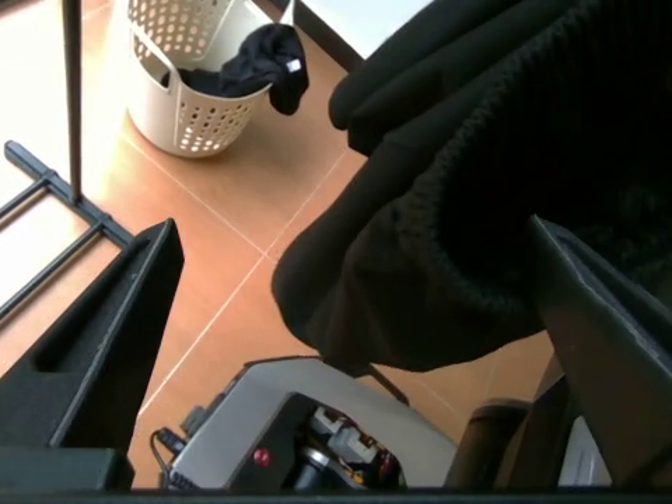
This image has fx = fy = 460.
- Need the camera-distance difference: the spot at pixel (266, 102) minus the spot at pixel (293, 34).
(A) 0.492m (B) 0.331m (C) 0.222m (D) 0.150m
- (B) 0.331m
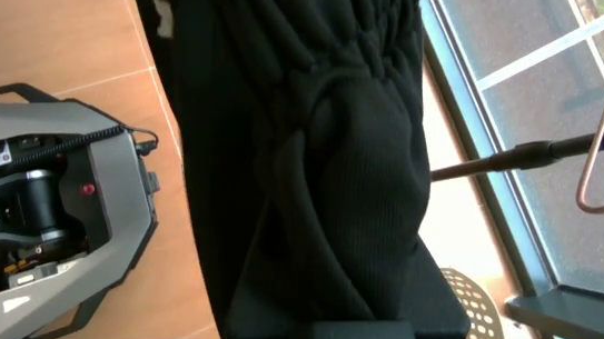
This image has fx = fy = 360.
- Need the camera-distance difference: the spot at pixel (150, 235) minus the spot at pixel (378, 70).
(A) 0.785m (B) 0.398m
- (A) 0.785m
